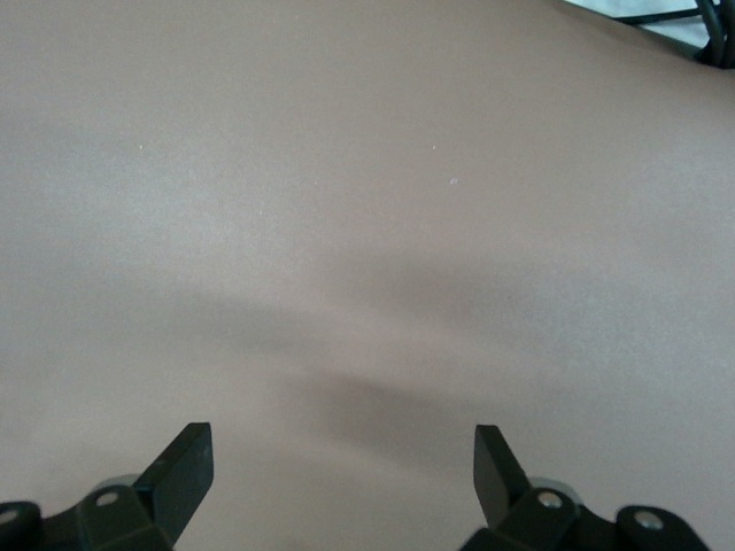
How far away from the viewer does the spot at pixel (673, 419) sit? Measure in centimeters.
I'd say 26.7 centimeters.
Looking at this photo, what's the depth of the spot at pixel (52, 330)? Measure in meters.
About 0.254 meters from the camera.
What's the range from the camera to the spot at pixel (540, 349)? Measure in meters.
About 0.262 meters.
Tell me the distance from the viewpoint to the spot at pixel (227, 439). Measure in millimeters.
It's 260 millimeters away.
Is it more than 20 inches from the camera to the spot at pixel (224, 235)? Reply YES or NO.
NO.
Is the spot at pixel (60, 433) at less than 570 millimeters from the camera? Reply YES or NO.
YES.
